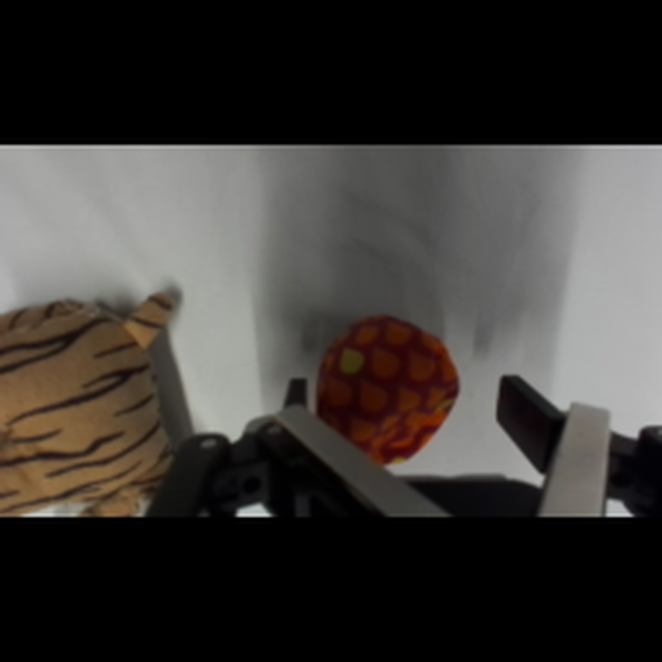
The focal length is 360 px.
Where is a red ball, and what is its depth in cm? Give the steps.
Position in the image: (388, 388)
Edges: (336, 344), (438, 425)
Size in pixels = sqrt((438 - 336)**2 + (425 - 344)**2) = 130 px
Physical size ~ 5.0 cm
Depth = focal length * physical size / size in pixels = 360 * 5.0 / 130 = 13.8 cm
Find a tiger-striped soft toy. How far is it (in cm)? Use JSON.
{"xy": [75, 400], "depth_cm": 13.0}
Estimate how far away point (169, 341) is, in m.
0.175
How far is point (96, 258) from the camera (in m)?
0.164
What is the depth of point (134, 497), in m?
0.149
